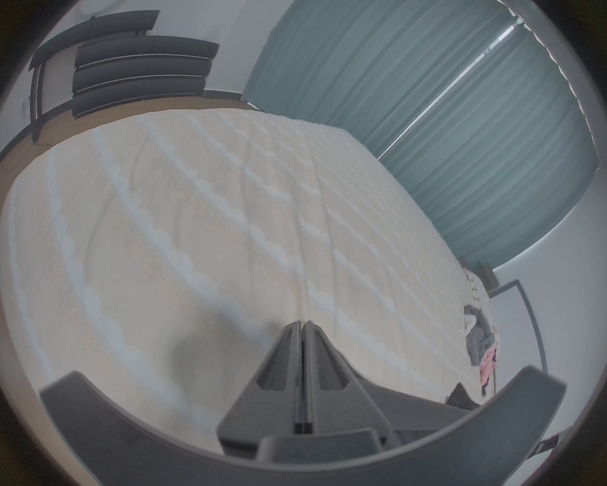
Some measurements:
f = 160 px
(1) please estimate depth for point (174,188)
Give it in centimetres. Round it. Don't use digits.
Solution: Fifteen centimetres.
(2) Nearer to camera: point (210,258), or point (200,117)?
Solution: Point (210,258).
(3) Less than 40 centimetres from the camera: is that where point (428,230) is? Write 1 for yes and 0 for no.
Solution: 0
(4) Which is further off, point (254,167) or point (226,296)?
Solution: Point (254,167).
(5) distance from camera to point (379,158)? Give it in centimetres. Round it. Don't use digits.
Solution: One hundred twenty-five centimetres.
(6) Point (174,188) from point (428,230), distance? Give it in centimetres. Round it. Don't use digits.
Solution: One hundred centimetres.
